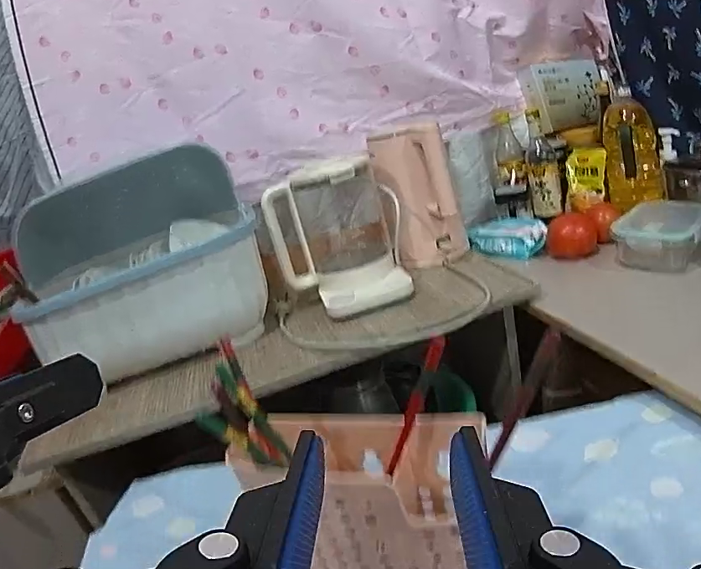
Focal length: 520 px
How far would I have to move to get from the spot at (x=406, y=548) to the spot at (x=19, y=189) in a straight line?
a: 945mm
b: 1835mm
a

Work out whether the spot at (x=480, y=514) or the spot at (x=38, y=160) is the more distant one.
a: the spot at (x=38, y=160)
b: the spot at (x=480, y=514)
a

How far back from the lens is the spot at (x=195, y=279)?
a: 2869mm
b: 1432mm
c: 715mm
c

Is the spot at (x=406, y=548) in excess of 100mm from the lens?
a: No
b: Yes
b

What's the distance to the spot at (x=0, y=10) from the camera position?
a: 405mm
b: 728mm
b

